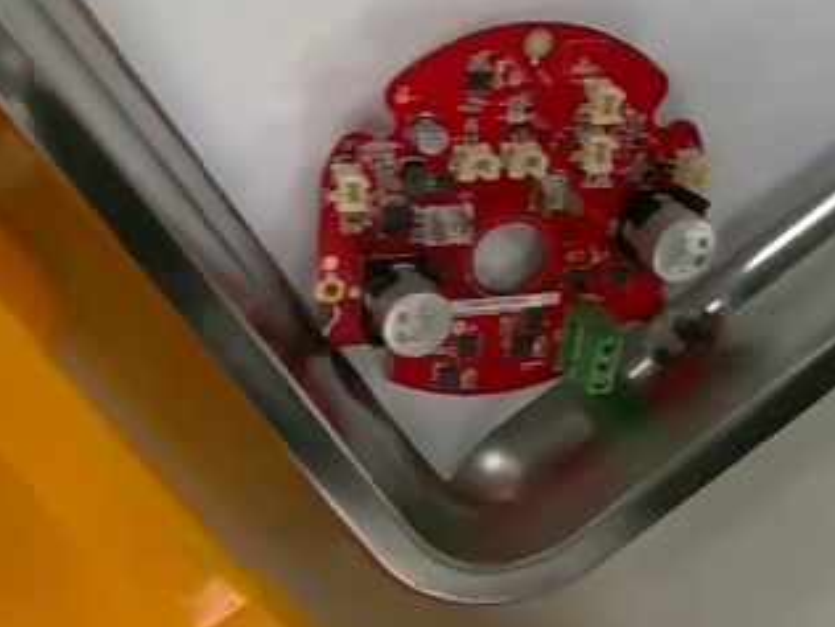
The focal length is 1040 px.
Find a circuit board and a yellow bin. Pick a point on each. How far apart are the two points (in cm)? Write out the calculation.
Circuit board: pixel (511, 215), depth ≈ 23.2 cm
Yellow bin: pixel (11, 538), depth ≈ 24.0 cm
Gap in the image plane ≈ 13.6 cm
Depth gap = 24.0 - 23.2 = 0.8 cm
Total distance = √(gap in the image plane² + depth gap²) = √(13.6² + 0.8²) = 13.6 cm
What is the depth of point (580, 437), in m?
0.251
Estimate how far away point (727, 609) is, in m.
0.290
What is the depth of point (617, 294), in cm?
24.8
